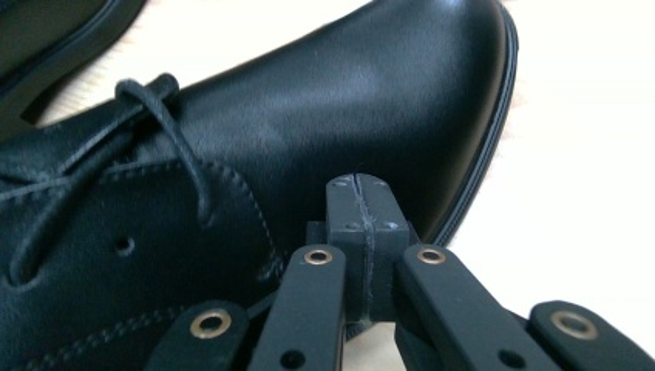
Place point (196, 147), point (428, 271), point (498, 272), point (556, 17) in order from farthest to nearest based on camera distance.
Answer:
point (556, 17)
point (498, 272)
point (196, 147)
point (428, 271)

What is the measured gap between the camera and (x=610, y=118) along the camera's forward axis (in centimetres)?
14.2

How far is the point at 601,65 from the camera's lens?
0.496ft

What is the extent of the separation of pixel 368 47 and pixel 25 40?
8.57 inches

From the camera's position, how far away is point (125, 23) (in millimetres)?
241

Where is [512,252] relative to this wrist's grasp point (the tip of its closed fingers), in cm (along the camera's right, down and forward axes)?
(6.4, 2.0, 1.9)

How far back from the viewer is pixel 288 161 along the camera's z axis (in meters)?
0.094

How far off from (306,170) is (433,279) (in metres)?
0.047

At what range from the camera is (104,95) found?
222 mm

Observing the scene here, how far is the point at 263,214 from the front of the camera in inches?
3.65

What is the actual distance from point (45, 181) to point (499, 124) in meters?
0.149

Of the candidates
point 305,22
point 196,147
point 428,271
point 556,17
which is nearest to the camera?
point 428,271

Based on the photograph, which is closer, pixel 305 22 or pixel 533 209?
pixel 533 209

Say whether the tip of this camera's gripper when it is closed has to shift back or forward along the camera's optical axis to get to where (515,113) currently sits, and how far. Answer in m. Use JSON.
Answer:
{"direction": "forward", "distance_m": 0.040}

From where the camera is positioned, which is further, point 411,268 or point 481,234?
point 481,234

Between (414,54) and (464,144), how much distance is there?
36 mm

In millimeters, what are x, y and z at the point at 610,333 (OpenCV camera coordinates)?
(46, 24, 54)

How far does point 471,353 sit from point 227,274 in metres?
0.063

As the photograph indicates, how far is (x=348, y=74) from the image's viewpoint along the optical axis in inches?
3.99

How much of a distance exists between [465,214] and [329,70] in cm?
7.7

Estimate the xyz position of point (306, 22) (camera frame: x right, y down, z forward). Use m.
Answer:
(-0.012, -0.099, 0.204)

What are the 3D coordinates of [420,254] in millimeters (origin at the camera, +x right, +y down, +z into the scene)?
(20, 15, 73)

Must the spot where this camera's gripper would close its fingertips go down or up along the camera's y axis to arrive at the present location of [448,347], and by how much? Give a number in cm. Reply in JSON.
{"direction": "down", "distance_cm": 1.9}

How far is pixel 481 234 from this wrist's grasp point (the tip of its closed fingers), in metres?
0.060

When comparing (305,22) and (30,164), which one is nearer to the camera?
(30,164)

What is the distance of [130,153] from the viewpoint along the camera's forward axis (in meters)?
0.081

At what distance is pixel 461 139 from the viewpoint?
0.377 feet
